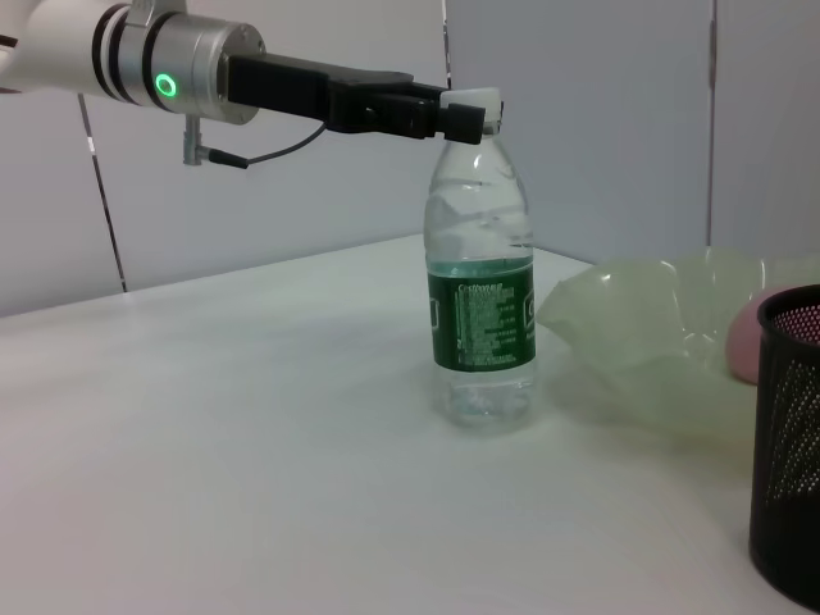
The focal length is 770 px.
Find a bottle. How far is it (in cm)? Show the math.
Pixel: (477, 221)
Endpoints: (469, 91), (490, 430)
Apparent size = √((490 - 469)² + (430 - 91)²) = 340 px
True size ≈ 19.0 cm
Distance = focal length × true size / apparent size = 770 × 19.0 / 340 = 43.0 cm
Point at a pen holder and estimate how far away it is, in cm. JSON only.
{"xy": [784, 543], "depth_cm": 29.0}
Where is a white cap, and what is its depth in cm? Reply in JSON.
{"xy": [488, 96], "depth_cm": 40.6}
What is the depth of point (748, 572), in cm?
31.2
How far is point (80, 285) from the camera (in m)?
0.80
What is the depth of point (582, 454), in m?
0.41
